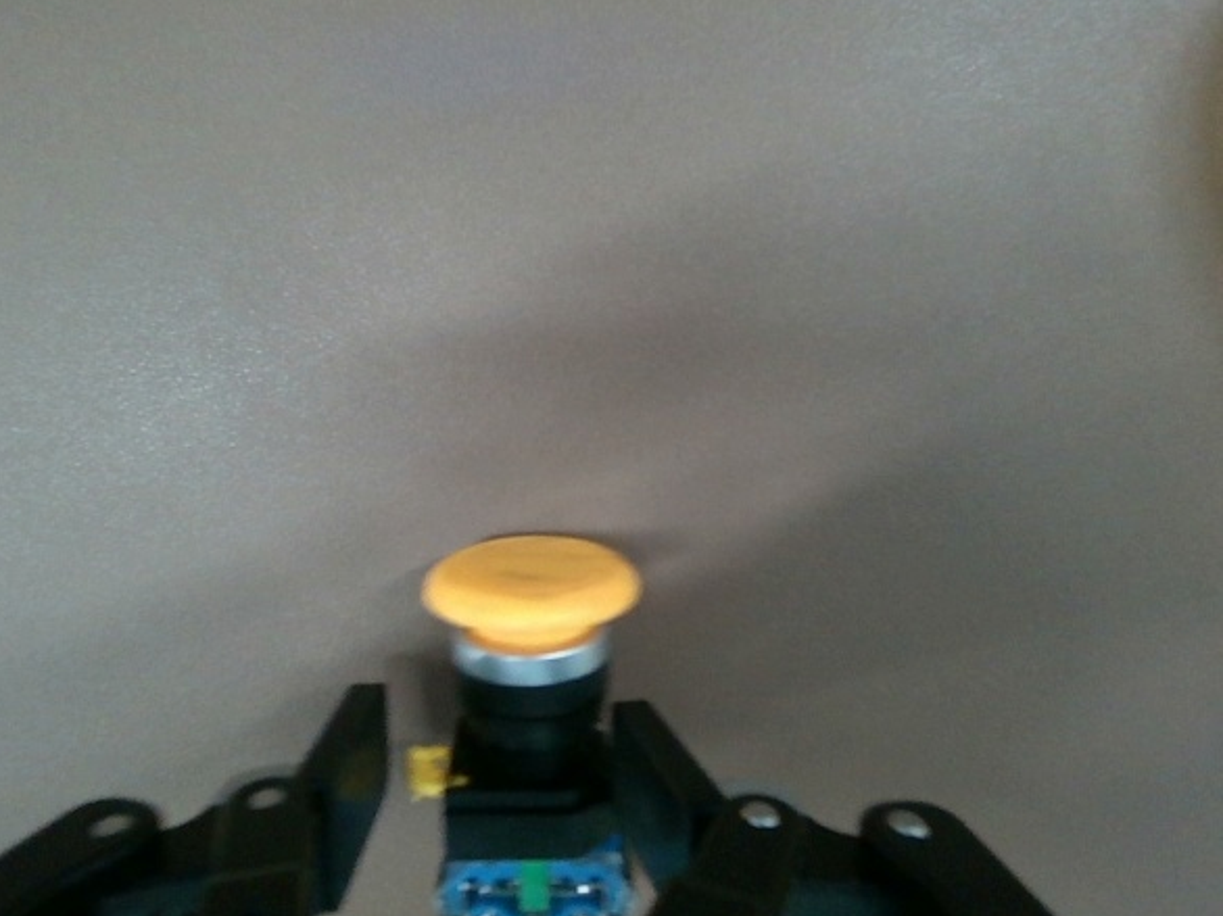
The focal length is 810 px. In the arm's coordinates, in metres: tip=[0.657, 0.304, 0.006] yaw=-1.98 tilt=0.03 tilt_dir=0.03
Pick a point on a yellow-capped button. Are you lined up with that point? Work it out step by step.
Yellow-capped button: pixel (524, 591)
Spot straight below the gripper: (507, 731)
Error right in the image ≈ 0.005 m
Error up in the image ≈ 0.033 m
Image right, in the arm's axes = (cos(yaw), sin(yaw)) = (cos(-1.98), sin(-1.98)) = (-0.398, -0.917)
Image up, in the arm's axes = (-sin(yaw), cos(yaw)) = (0.917, -0.398)
Move = error right · image right + error up · image up = 0.005 · (-0.398, -0.917) + 0.033 · (0.917, -0.398) = (0.028, -0.018) m
Target = tip + move = (0.657, 0.304) + (0.028, -0.018) = (0.685, 0.286) m
Distance to move = √(0.028² + (-0.018)²) = 0.033 m
Lined up (within 0.02 m)? 0.033 ≥ 0.02, so no
